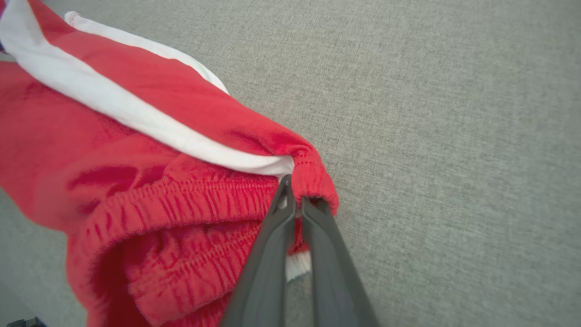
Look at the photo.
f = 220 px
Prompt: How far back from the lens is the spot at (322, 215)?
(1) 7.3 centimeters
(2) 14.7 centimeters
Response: (1) 7.3 centimeters

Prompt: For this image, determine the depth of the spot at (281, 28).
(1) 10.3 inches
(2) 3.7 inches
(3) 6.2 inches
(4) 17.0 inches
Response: (3) 6.2 inches

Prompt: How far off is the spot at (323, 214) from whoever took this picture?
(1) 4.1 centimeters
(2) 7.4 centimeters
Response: (2) 7.4 centimeters

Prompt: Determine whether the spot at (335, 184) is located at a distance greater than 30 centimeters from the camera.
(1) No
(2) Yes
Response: (1) No

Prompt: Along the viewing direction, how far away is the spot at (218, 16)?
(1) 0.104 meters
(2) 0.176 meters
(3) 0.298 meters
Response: (2) 0.176 meters

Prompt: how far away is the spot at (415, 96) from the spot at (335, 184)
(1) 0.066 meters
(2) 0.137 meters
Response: (1) 0.066 meters

